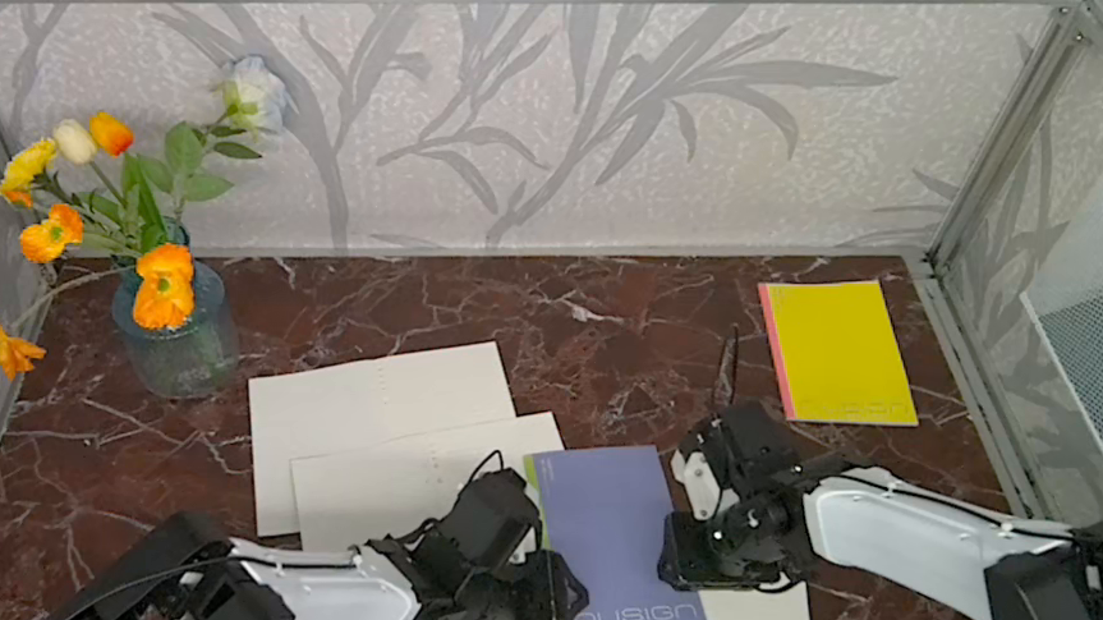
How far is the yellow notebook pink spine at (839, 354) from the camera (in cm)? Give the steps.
Edges: (773, 358), (905, 350)
Real size ≈ 16.3 cm
Size in pixels = √((905 - 773)² + (358 - 350)²) = 132 px
Focal length ≈ 940 px
Distance = focal length · real size / size in pixels = 940 · 16.3 / 132 = 116.1 cm
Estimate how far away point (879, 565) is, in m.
0.620
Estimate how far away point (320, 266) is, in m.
1.222
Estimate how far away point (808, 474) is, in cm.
70.3
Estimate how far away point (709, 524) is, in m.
0.851
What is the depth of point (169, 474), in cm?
102.9
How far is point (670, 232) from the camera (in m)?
1.252
